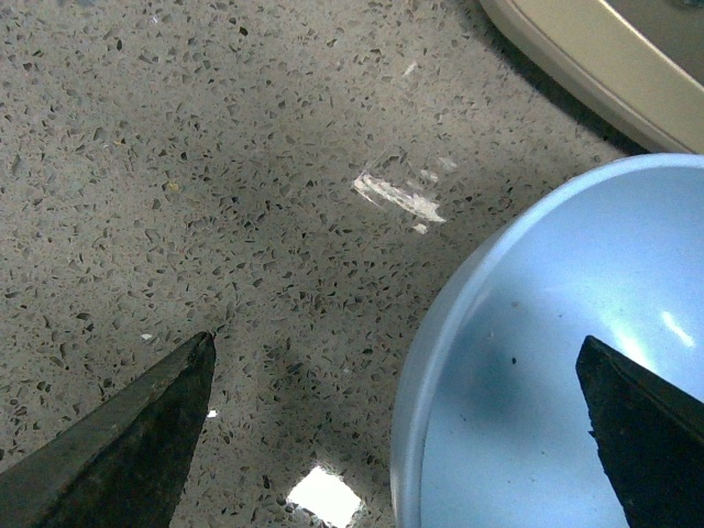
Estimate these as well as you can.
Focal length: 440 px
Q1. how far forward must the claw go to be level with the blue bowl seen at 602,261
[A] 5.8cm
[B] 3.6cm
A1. [B] 3.6cm

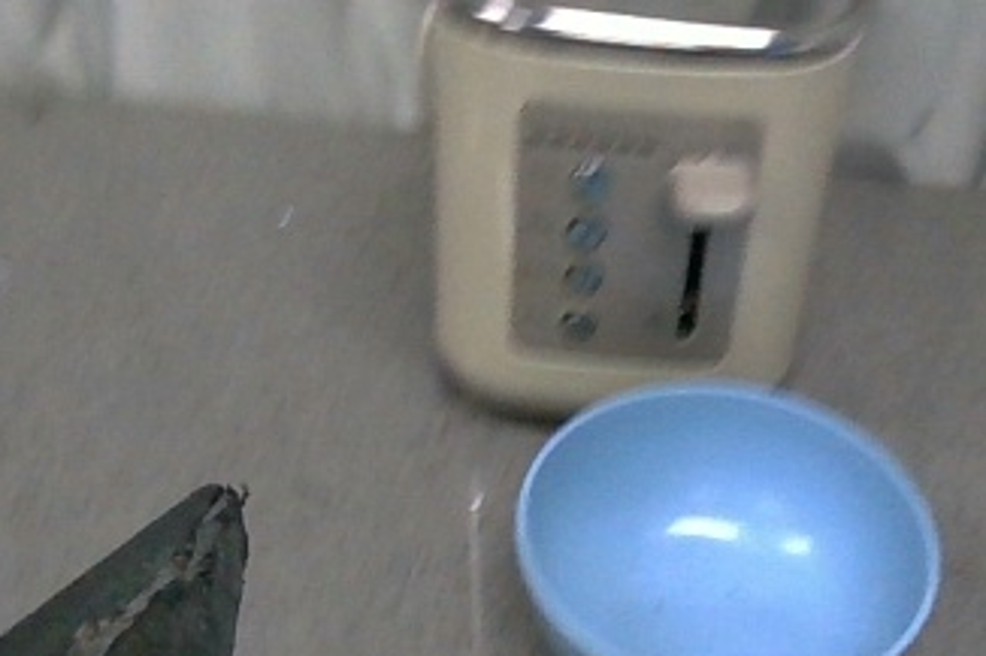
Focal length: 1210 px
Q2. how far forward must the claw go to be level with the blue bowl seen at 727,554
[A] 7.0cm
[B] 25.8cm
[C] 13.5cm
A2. [B] 25.8cm

